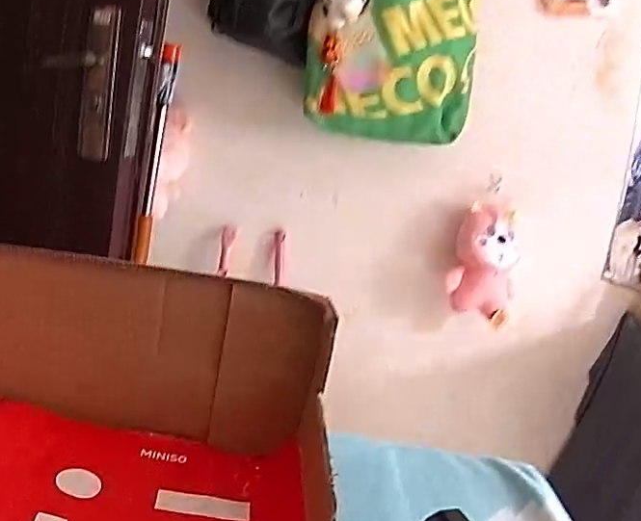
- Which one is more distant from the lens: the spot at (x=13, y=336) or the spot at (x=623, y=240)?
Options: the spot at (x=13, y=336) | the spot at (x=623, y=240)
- the spot at (x=623, y=240)
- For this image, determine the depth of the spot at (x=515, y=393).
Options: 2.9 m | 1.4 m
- 1.4 m
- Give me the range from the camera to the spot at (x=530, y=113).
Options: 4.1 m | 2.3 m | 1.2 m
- 1.2 m
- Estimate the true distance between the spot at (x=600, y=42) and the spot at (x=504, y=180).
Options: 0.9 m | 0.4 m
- 0.4 m
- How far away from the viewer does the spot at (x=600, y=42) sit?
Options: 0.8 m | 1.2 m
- 1.2 m
